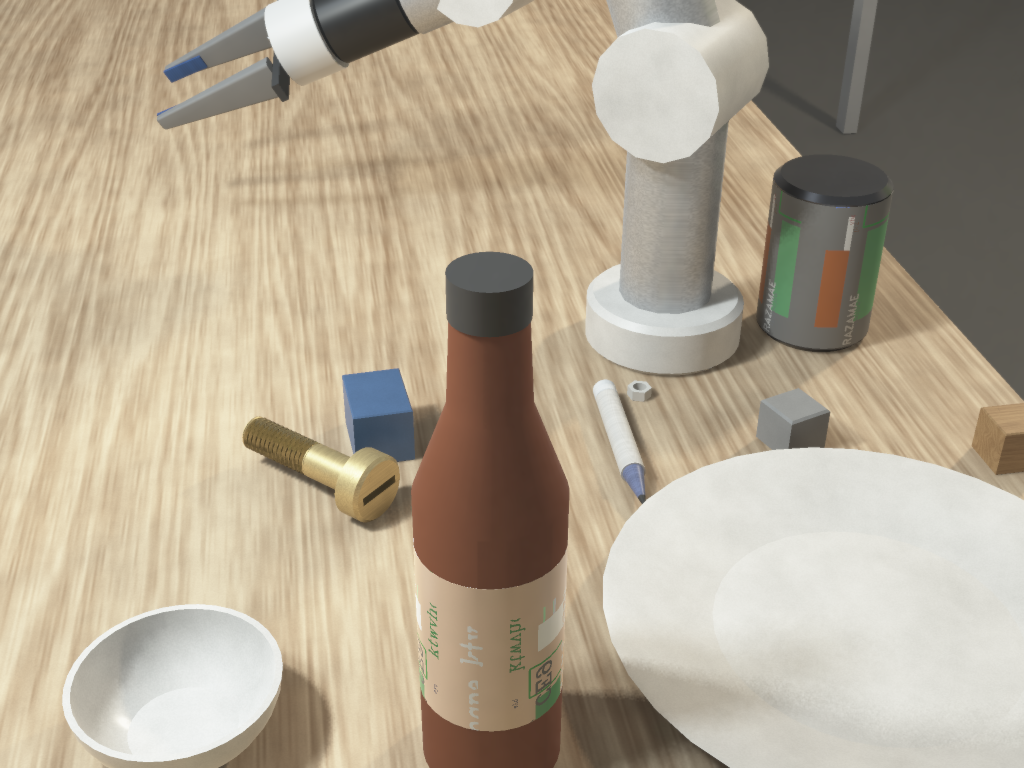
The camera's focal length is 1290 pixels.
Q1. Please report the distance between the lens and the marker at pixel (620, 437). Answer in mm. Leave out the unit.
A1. 734

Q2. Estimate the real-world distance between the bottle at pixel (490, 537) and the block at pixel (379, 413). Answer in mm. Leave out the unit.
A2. 265

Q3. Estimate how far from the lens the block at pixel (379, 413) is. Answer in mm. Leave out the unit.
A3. 716

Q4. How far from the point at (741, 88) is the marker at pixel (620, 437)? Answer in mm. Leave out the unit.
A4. 211

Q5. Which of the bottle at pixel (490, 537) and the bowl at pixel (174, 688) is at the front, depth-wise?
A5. bottle

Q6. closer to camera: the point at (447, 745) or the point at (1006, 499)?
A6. point at (447, 745)

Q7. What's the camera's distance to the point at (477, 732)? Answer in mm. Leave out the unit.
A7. 517

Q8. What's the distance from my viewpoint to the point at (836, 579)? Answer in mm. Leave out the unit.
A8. 647

